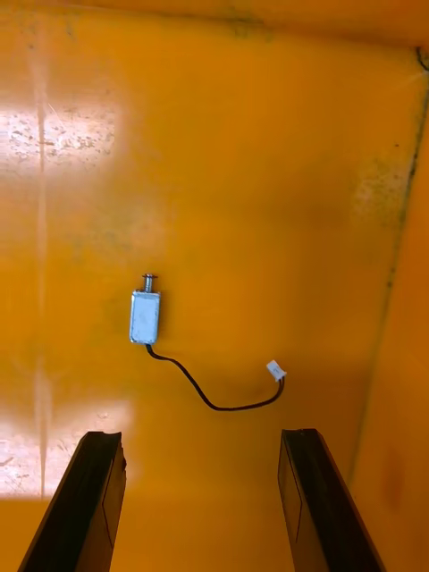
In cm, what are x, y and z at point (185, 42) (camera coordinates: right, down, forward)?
(-0.8, -9.0, 13.3)

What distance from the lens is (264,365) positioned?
0.160 meters

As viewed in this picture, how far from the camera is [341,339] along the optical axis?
16.0cm

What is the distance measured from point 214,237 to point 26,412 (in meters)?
0.117

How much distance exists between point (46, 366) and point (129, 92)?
0.396 feet

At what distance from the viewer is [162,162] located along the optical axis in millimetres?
141

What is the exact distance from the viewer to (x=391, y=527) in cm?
14.7

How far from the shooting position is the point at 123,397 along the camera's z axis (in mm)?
160

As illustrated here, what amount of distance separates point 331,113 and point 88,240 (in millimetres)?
111

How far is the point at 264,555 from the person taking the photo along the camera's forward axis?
0.601 ft

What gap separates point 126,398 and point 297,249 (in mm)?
101

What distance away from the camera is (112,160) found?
0.458 feet

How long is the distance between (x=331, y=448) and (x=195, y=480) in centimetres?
6.9

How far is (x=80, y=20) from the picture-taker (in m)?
0.130

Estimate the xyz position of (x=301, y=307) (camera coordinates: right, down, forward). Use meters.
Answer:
(0.042, 0.013, 0.156)

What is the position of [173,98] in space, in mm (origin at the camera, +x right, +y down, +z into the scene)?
(-13, -70, 136)

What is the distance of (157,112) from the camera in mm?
137

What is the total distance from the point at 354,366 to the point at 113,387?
0.365 ft

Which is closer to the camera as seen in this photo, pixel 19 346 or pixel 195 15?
pixel 195 15

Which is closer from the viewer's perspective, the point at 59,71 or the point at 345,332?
the point at 59,71
